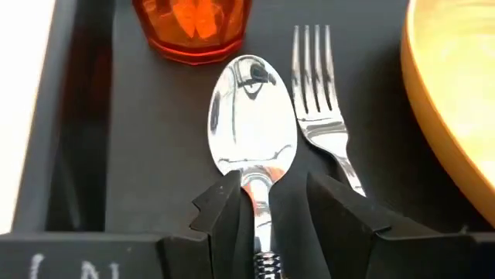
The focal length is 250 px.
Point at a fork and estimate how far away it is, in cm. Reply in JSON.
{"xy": [321, 115], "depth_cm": 13.9}
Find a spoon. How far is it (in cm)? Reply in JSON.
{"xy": [251, 128], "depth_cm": 13.1}
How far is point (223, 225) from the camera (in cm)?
7.5
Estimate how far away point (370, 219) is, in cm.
6.3
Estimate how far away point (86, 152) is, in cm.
11.0
